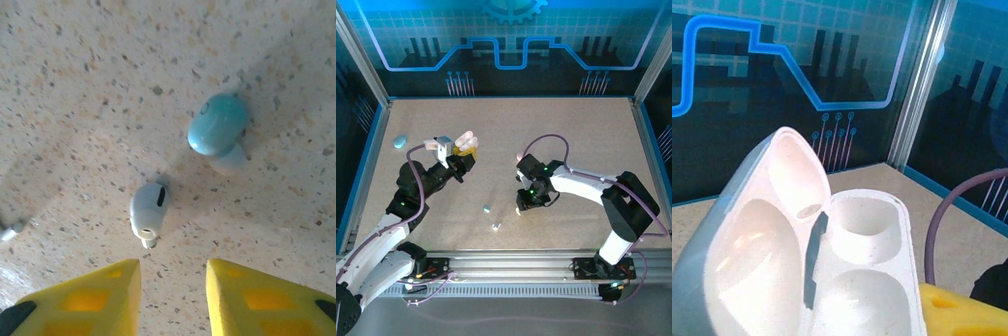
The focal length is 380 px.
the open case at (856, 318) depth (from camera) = 0.069 meters
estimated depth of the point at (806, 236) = 0.079 meters
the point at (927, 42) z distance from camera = 0.859 meters
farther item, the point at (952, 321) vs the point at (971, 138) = the point at (971, 138)
